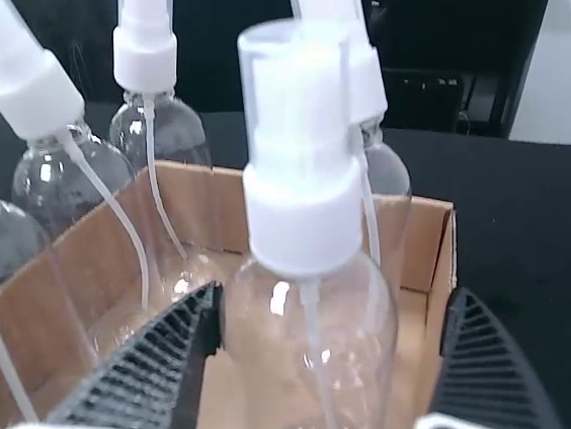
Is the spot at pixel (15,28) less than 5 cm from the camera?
No.
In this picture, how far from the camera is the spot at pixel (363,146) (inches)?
5.1 in.
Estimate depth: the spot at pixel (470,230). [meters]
0.263 m.
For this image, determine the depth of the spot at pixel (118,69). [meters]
0.161 m.
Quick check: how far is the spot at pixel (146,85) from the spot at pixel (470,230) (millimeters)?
191 mm.
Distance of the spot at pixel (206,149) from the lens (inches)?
7.8 in.
